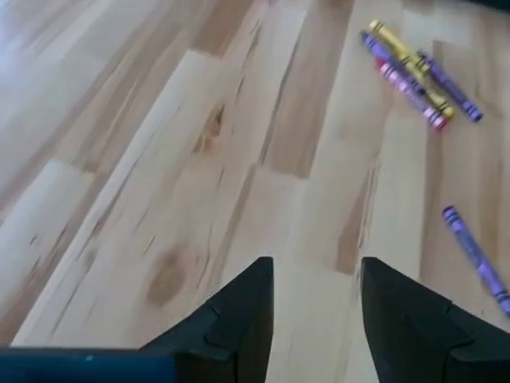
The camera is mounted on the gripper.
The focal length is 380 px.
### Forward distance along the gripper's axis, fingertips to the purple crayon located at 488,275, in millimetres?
127 millimetres.

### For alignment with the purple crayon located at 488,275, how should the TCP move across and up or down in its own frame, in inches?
Right by 5.0 inches, then down by 2.8 inches.

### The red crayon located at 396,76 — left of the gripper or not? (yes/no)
No.

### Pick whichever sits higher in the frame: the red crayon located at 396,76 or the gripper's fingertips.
The red crayon located at 396,76.

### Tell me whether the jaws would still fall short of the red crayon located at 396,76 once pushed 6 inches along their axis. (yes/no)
Yes.

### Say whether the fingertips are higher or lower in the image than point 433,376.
Higher.

